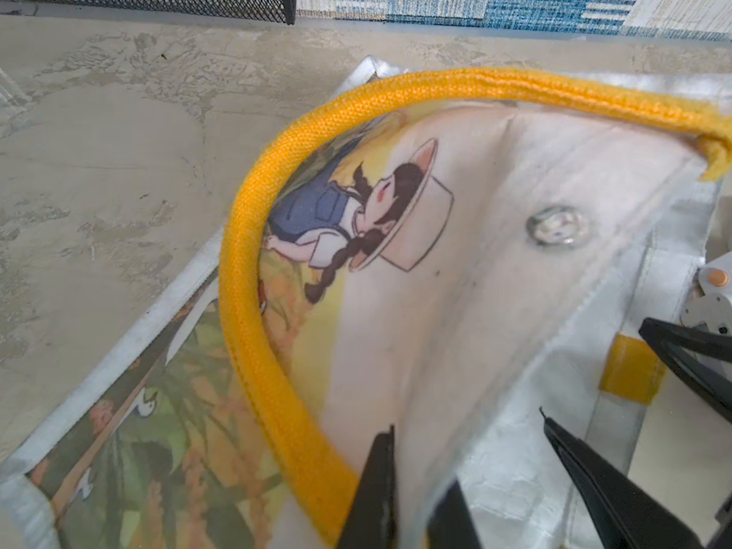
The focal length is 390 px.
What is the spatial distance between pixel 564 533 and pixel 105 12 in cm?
62.3

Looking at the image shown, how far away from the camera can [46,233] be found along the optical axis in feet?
1.148

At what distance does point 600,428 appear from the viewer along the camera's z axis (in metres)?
0.261

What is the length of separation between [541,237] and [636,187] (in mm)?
23

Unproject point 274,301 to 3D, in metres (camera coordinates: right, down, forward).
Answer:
(-0.033, 0.009, 0.151)

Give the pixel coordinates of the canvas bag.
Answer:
[477, 292]

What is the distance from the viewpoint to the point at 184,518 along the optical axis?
184 mm

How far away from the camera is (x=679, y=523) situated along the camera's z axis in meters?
0.158

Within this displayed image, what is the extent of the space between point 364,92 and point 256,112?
0.283 m

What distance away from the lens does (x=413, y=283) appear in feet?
0.407

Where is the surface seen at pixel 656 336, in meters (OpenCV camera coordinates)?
(0.184, 0.037, 0.227)

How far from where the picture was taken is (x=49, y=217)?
0.355m

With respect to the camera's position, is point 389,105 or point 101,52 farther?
point 101,52

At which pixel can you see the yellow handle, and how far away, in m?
[250,262], 0.155 m

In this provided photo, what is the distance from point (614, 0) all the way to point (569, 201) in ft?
1.921

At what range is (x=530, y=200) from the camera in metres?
0.084

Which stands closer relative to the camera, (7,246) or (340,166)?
(340,166)

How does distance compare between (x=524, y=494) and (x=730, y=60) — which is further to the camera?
(x=730, y=60)

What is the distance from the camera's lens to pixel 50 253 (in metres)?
0.344
